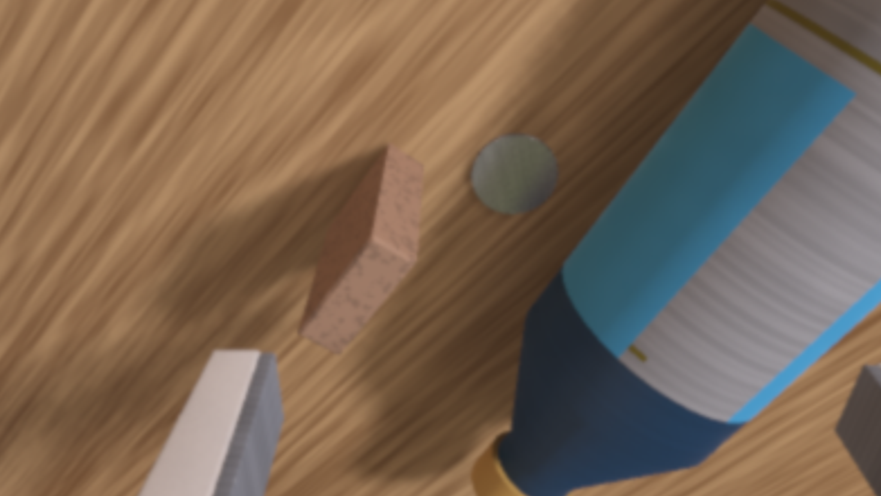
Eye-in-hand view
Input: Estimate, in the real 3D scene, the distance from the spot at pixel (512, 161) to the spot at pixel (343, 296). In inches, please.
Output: 3 inches.
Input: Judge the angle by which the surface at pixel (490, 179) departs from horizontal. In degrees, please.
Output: 0 deg.
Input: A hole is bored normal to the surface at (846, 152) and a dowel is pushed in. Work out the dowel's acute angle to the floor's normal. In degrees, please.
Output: 29 deg.
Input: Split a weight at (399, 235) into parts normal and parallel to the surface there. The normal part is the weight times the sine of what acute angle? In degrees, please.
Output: 1 deg.
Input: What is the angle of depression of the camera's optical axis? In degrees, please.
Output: 59 deg.
